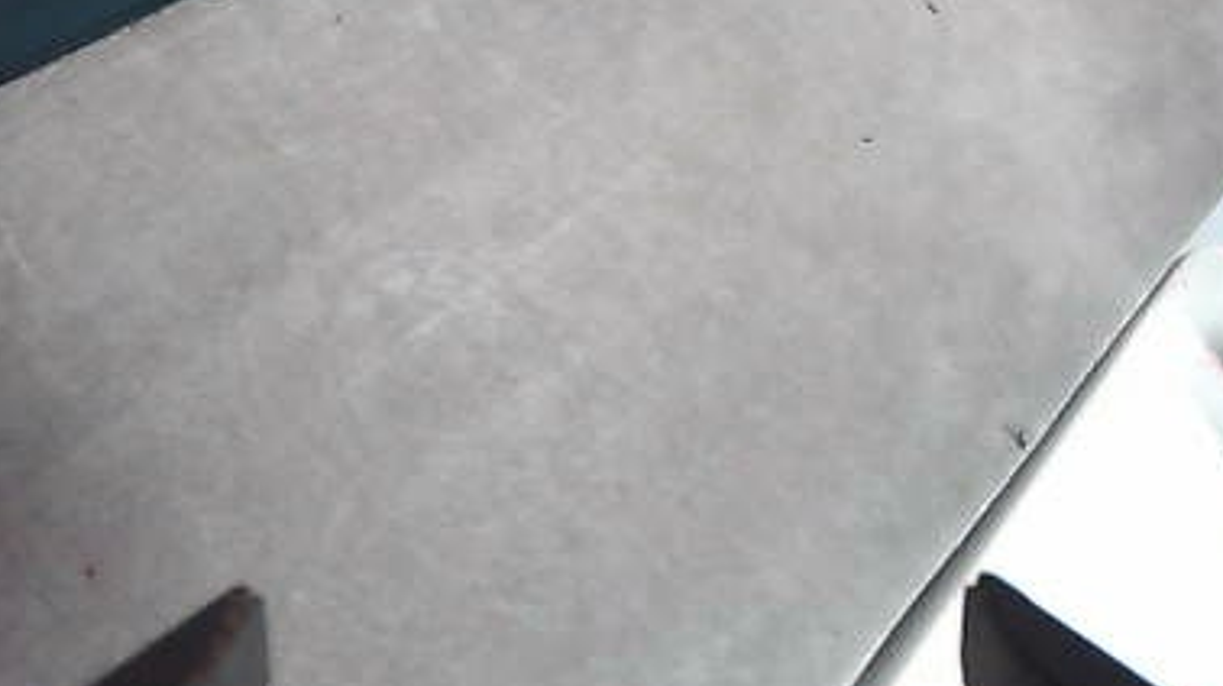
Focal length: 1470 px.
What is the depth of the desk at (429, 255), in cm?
39.0
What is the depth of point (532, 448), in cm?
37.2
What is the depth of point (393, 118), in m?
0.394
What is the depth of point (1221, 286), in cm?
53.4
